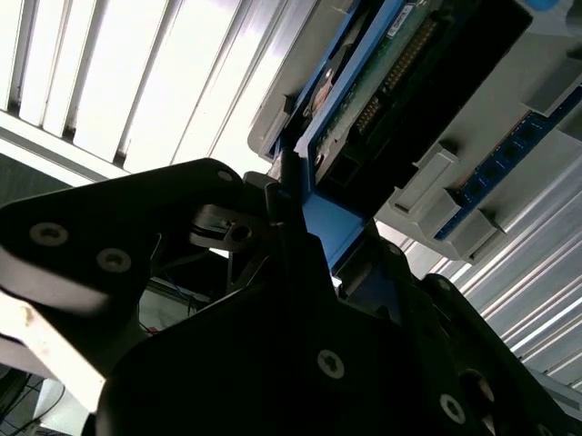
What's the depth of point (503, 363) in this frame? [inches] About 3.4 inches
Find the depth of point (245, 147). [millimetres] About 266 millimetres
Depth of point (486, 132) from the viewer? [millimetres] About 241 millimetres
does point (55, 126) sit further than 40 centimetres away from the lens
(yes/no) No
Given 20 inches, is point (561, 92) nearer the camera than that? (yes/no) Yes
